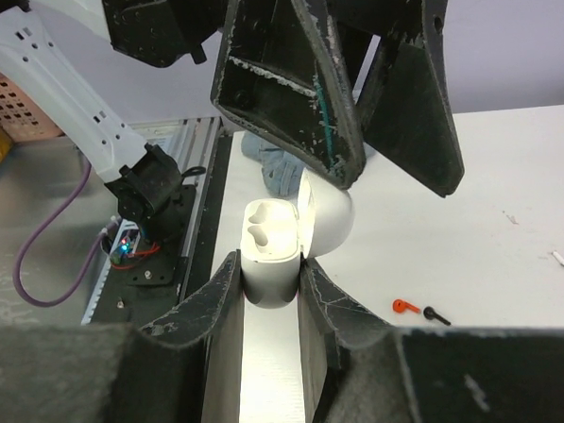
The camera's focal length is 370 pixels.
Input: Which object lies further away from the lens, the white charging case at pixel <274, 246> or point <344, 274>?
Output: Point <344, 274>.
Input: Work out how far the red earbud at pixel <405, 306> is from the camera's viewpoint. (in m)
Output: ~0.450 m.
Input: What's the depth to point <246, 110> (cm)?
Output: ~16.7 cm.
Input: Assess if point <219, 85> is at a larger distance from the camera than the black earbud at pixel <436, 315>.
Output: No.
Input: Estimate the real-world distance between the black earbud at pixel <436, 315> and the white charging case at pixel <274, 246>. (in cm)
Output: ~37.4 cm.
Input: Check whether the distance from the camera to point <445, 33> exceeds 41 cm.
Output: Yes.
